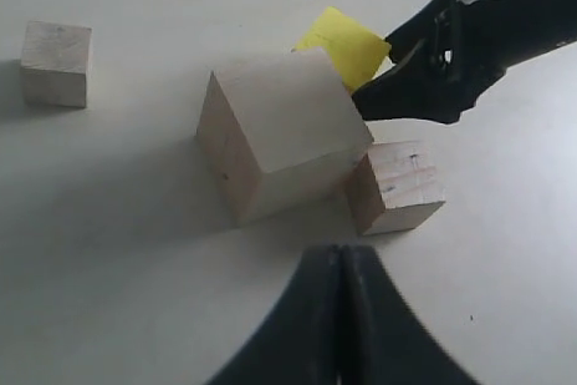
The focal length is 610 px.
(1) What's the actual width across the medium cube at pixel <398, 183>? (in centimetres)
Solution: 6.6 cm
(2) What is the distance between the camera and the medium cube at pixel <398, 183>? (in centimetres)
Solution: 41.6 cm
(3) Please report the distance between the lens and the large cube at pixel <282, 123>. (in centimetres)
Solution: 37.2 cm
